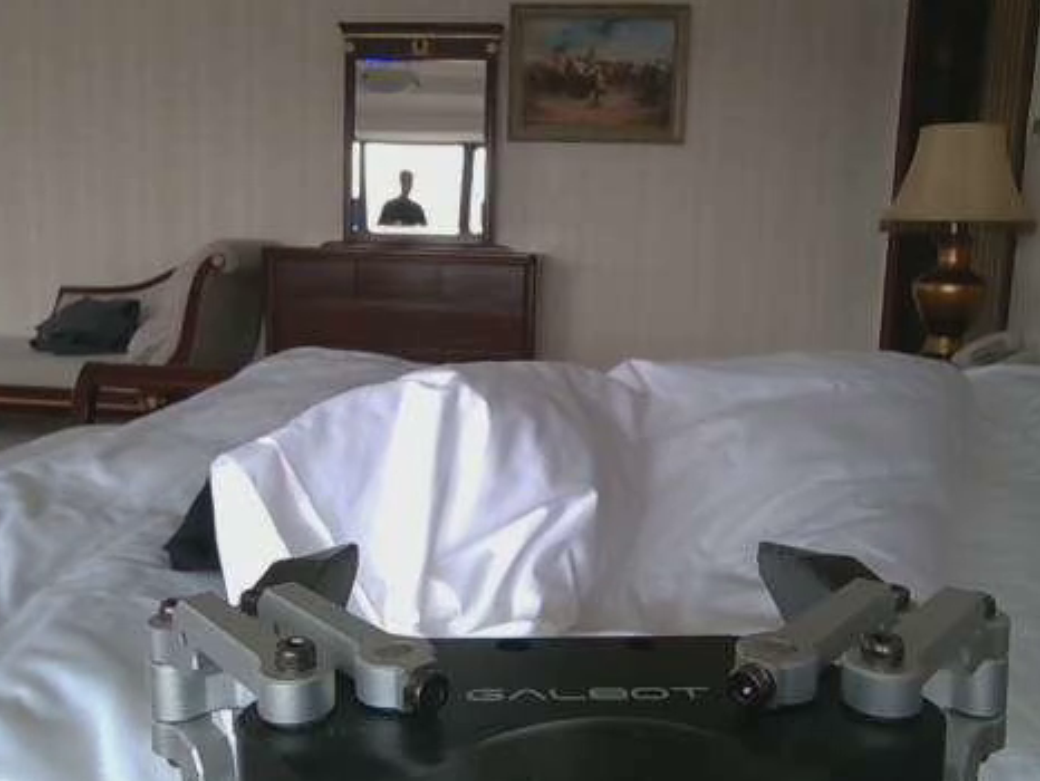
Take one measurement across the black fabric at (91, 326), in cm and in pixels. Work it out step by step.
Physical size ~ 41.3 cm
Edges: (39, 326), (135, 326)
Size in the image = 135 - 39 = 96 px
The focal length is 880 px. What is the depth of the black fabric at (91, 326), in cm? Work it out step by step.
Depth = focal length * physical size / size in the image = 880 * 41.3 / 96 = 378.6 cm
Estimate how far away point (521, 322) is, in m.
3.69
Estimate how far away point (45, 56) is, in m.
4.20
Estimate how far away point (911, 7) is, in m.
3.79
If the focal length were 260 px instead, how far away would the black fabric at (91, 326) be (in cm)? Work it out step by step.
Depth = focal length * physical size / size in the image = 260 * 41.3 / 96 = 111.9 cm
